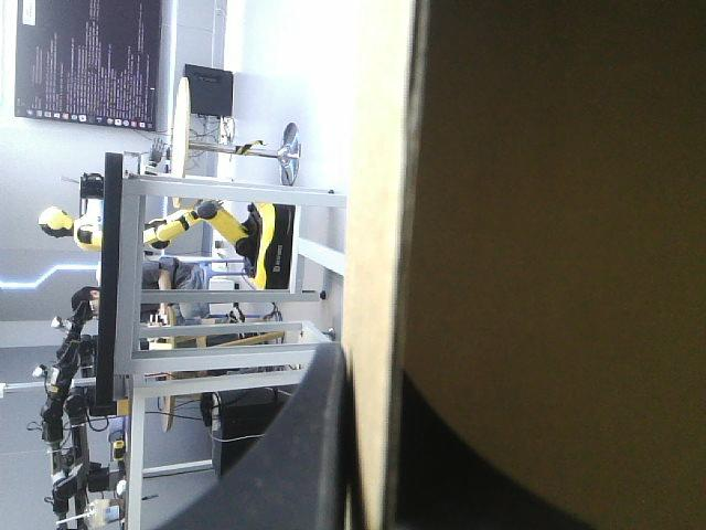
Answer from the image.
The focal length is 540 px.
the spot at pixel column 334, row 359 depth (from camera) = 4 inches
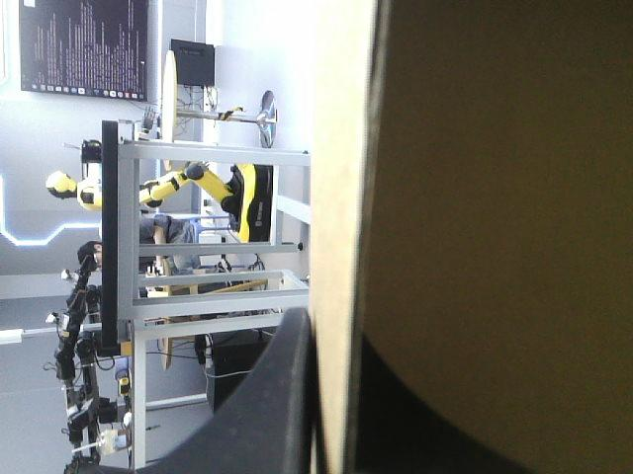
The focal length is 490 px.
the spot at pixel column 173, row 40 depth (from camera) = 184 inches
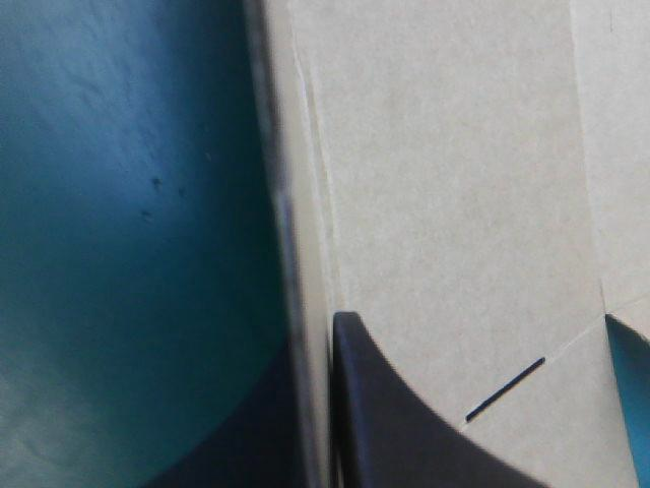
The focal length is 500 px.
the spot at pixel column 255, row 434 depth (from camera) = 3 inches
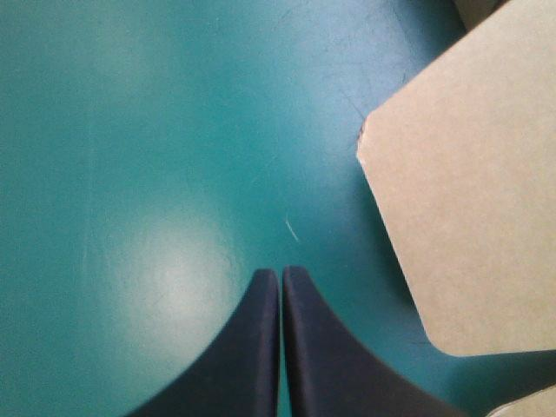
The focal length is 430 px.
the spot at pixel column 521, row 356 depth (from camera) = 10 inches
